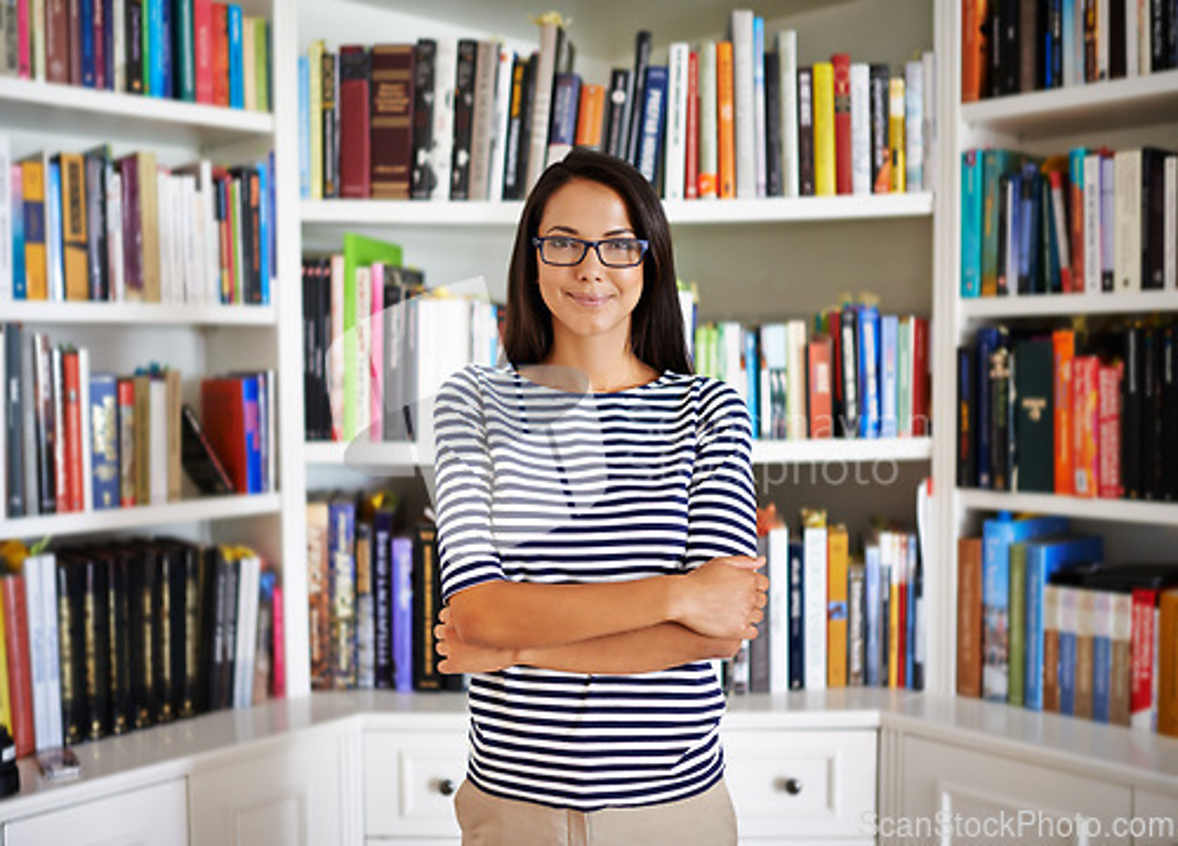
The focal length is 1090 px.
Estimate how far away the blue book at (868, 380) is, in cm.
201.8
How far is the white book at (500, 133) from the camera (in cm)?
199.3
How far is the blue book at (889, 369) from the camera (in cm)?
202.0
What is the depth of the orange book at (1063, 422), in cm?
184.5
